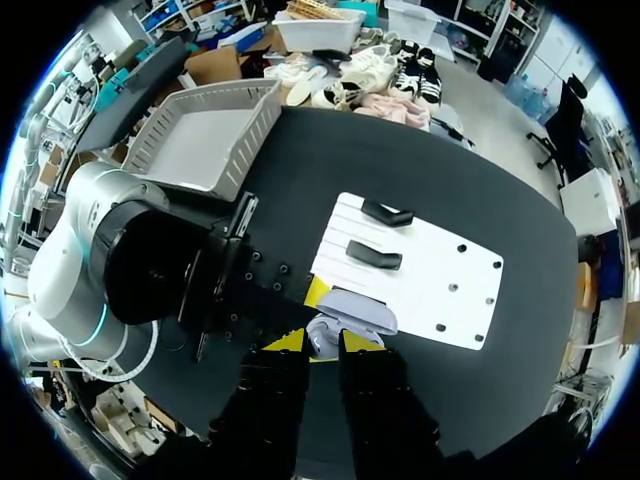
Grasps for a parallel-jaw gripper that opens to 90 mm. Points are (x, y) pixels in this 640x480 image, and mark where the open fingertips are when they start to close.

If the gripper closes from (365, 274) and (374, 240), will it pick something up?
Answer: Yes

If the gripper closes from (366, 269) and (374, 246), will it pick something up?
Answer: Yes

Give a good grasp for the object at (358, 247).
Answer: [[366, 273], [375, 243]]

